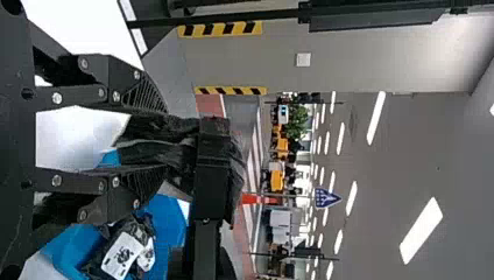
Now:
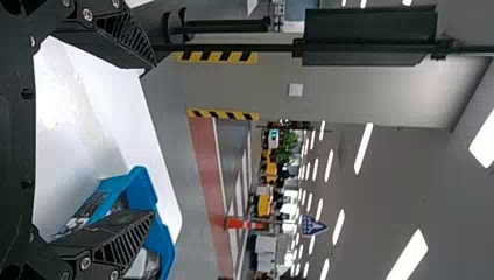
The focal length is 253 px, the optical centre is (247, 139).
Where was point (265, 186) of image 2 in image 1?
[276, 161]
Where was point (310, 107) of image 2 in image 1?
[319, 77]
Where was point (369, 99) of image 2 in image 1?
[382, 65]
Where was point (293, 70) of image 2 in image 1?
[299, 38]
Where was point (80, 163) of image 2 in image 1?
[81, 137]
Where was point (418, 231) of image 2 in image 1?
[433, 199]
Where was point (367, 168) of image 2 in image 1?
[380, 138]
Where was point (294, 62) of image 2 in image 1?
[300, 29]
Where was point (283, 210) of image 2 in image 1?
[296, 185]
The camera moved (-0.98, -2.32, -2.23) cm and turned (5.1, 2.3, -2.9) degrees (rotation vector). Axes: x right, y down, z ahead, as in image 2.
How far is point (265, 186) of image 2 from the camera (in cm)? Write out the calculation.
In image 1: (276, 161)
Lens distortion: small
With the camera's turn undone = (276, 161) rotated by (-5.1, -2.3, 2.9) degrees = (264, 185)
Disparity in x = 264 − 265 = -1 px, too small to triangulate
Depth by eye ≈ 886.7 cm
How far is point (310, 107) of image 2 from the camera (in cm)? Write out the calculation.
In image 1: (319, 77)
Lens distortion: small
With the camera's turn undone = (319, 77) rotated by (-5.1, -2.3, 2.9) degrees = (309, 104)
Disparity in y = 104 − 107 = -3 px, too small to triangulate
Depth by eye ≈ 249.2 cm
